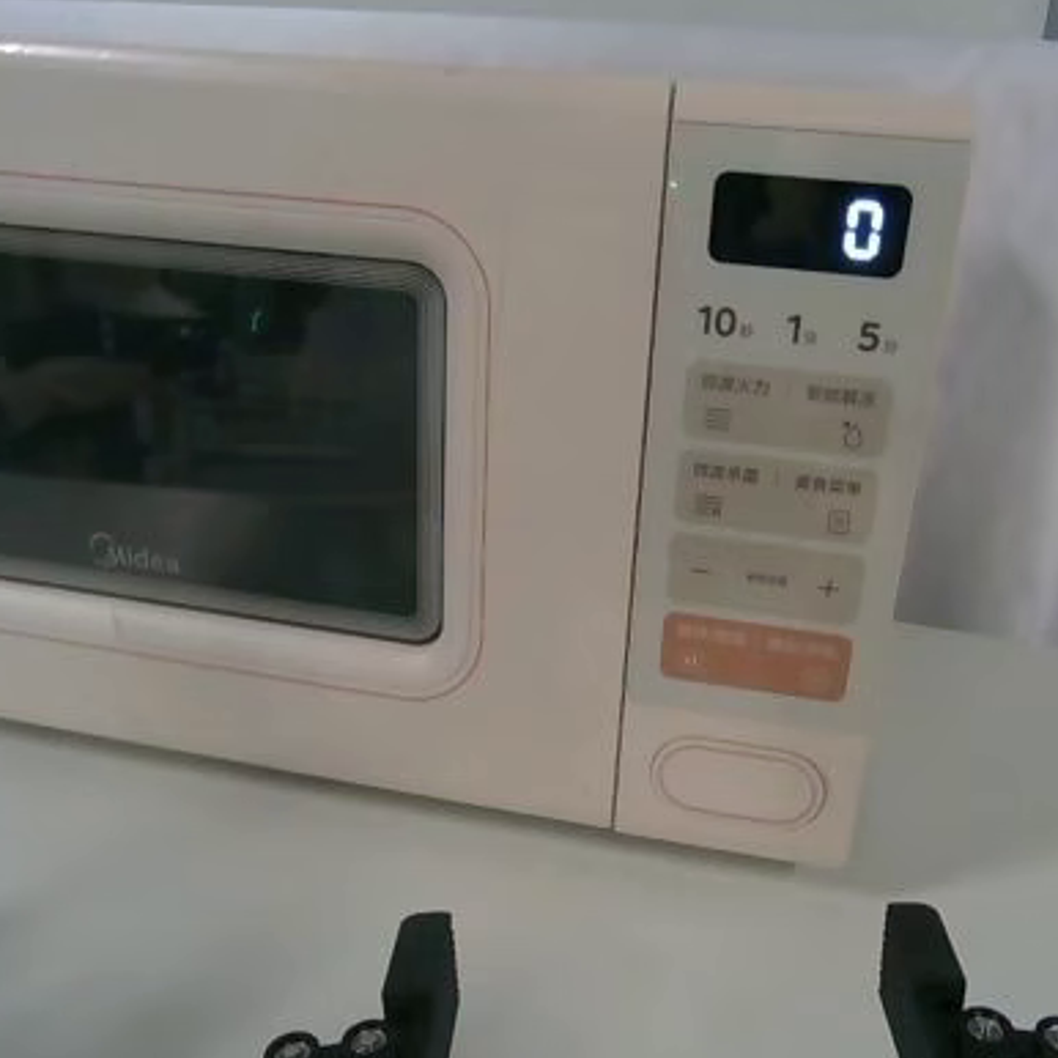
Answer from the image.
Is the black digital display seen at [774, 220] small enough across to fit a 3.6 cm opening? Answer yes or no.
Yes.
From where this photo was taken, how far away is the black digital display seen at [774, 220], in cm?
29.1 cm.
